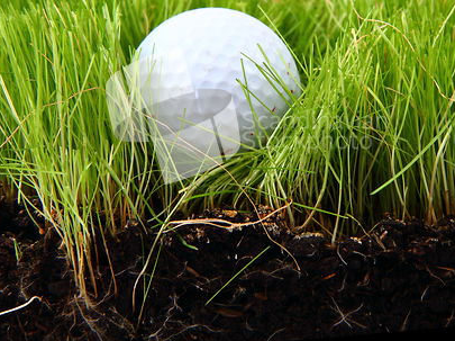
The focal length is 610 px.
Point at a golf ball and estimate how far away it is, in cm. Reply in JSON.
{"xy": [217, 79], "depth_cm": 15.9}
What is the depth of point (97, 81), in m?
0.15
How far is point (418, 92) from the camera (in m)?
0.15
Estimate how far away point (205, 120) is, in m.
0.16
